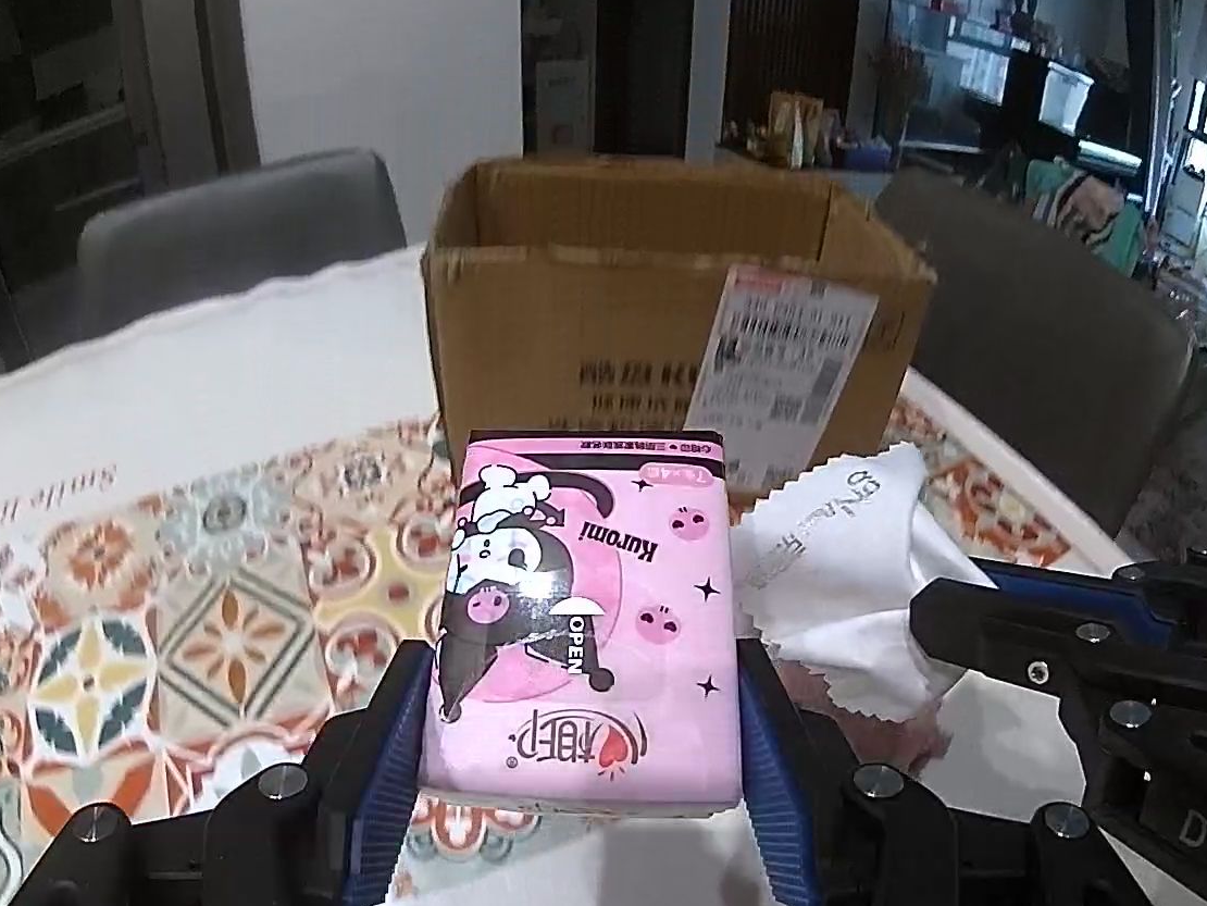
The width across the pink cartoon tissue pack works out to 4.9 centimetres.
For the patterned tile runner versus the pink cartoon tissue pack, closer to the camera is the pink cartoon tissue pack.
